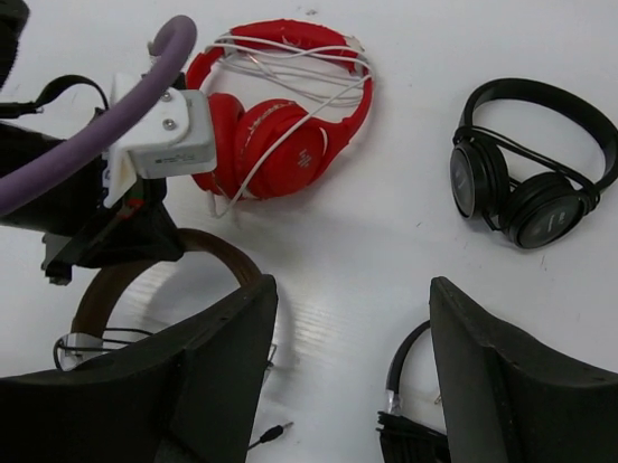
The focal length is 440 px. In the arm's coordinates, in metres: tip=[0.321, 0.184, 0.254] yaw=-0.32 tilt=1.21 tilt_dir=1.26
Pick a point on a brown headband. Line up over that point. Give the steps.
Brown headband: pixel (113, 280)
Spot straight below the gripper: (372, 344)
Error right in the image ≈ -0.201 m
Error up in the image ≈ 0.043 m
Image right, in the arm's axes = (cos(yaw), sin(yaw)) = (cos(-0.32), sin(-0.32)) = (0.949, -0.315)
Image up, in the arm's axes = (-sin(yaw), cos(yaw)) = (0.315, 0.949)
Move = error right × image right + error up × image up = -0.201 × (0.949, -0.315) + 0.043 × (0.315, 0.949) = (-0.177, 0.104) m
Goal = tip + move = (0.321, 0.184) + (-0.177, 0.104) = (0.144, 0.288) m
Length of the move = √((-0.177)² + 0.104²) = 0.205 m
Lined up before the move (within 0.02 m)? 0.205 ≥ 0.02, so no
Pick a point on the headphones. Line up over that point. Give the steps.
Headphones: pixel (535, 213)
Spot straight below the gripper: (372, 344)
Error right in the image ≈ 0.132 m
Error up in the image ≈ 0.097 m
Image right, in the arm's axes = (cos(yaw), sin(yaw)) = (cos(-0.32), sin(-0.32)) = (0.949, -0.315)
Image up, in the arm's axes = (-sin(yaw), cos(yaw)) = (0.315, 0.949)
Move = error right × image right + error up × image up = 0.132 × (0.949, -0.315) + 0.097 × (0.315, 0.949) = (0.156, 0.050) m
Goal = tip + move = (0.321, 0.184) + (0.156, 0.050) = (0.477, 0.234) m
Length of the move = √(0.156² + 0.050²) = 0.164 m
Lined up before the move (within 0.02 m)? 0.164 ≥ 0.02, so no
